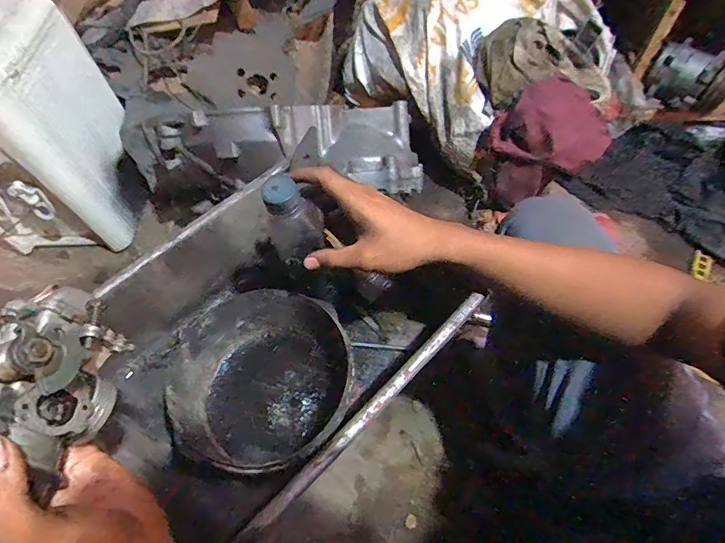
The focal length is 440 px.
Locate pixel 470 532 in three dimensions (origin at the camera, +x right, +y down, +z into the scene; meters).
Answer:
(0.186, 0.452, 0.759)

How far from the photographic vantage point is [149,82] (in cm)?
104.2

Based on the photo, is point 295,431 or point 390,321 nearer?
point 295,431

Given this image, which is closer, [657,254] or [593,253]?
[593,253]

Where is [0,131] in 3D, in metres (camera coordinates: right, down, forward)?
(-0.634, -0.245, 0.768)

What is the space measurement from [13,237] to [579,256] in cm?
125.0

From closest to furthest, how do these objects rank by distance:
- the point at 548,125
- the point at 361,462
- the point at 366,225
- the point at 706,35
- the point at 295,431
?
the point at 366,225 → the point at 295,431 → the point at 361,462 → the point at 548,125 → the point at 706,35

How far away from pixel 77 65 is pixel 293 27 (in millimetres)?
493

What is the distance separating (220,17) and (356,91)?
367 millimetres

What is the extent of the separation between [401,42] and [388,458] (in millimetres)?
945

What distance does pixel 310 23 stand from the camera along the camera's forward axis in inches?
43.50

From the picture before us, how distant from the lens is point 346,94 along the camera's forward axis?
1.214 meters

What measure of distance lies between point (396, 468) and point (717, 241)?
88.0 cm

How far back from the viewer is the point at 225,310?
1.855 ft

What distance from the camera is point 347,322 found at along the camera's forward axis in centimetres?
56.6

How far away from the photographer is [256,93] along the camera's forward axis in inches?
43.68

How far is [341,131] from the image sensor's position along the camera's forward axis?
0.758 m

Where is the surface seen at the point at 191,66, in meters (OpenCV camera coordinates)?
(-0.402, -0.482, 1.032)

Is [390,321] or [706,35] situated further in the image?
[706,35]

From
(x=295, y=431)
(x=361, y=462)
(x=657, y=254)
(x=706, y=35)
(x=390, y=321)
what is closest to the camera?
(x=295, y=431)

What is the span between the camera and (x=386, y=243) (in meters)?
0.410

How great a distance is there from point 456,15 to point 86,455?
1.030 metres

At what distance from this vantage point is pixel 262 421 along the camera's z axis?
50.6cm
